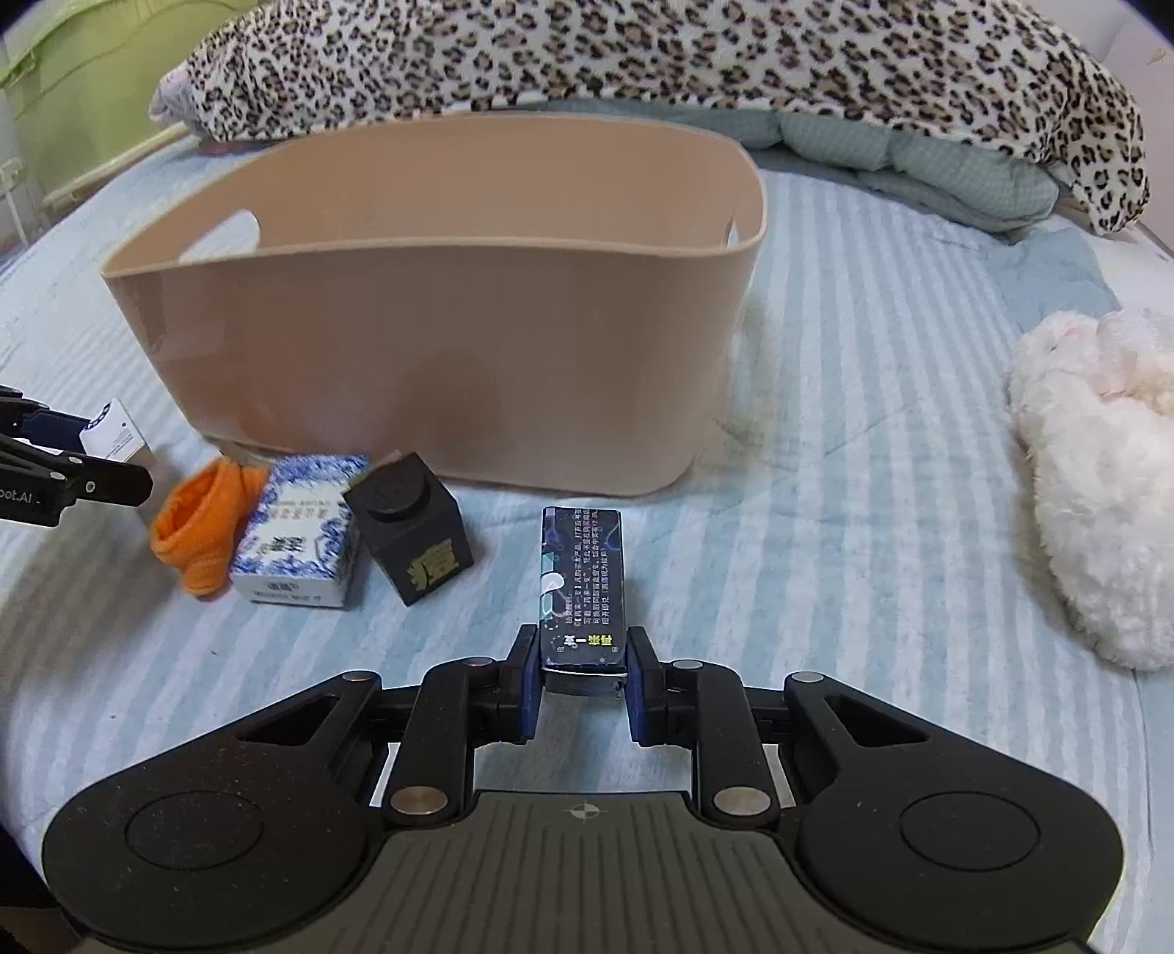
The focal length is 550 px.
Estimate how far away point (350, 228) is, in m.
0.315
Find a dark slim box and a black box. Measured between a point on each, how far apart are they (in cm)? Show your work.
Dark slim box: at (582, 579), depth ≈ 12.9 cm
Black box: at (412, 529), depth ≈ 17.0 cm
Difference across the image ≈ 5.5 cm
Depth difference = 17.0 - 12.9 = 4.1 cm
Total distance = sqrt(difference across the image^2 + depth difference^2) = sqrt(5.5^2 + 4.1^2) = 6.9 cm
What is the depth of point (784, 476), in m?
0.231
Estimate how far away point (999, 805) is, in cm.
4.7
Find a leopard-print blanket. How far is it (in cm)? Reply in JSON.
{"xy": [660, 66], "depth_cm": 44.0}
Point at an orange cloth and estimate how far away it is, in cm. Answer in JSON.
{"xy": [201, 525], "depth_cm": 17.8}
